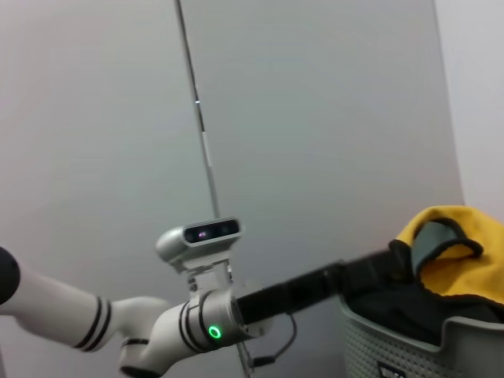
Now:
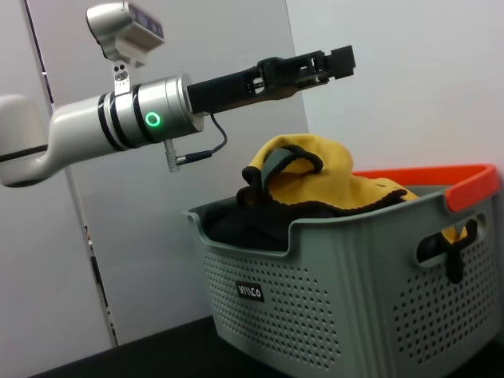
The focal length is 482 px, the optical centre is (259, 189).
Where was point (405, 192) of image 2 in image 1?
out of view
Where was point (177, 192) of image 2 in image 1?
[318, 249]
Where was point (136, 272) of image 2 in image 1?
[275, 326]
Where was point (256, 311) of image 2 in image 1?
out of view
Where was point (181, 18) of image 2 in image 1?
[331, 78]
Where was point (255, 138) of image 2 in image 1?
[401, 196]
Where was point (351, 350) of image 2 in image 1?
out of view
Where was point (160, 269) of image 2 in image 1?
[297, 326]
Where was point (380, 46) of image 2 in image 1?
out of view
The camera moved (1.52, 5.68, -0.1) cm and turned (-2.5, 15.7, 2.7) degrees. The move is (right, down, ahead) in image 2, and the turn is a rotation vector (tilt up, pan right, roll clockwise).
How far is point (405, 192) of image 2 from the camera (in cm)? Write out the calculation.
In image 1: out of view, so can't triangulate
Depth by eye ~ 53.4 cm
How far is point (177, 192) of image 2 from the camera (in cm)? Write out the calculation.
In image 1: (318, 249)
Lens distortion: small
Corrected for the turn = (318, 249) rotated by (2.5, -15.7, -2.7) degrees = (187, 228)
Parallax in y = 228 - 192 = 36 px
Pixels from centre = 228 - 189 = 39 px
Depth = (focal length * move down - pixels from centre * move ahead) / parallax = (482 * 5.68 - 39 * (-0.1)) / 36 = (2737.76 - (-3.9)) / 36 = 2741.66 / 36 = 76.2 cm
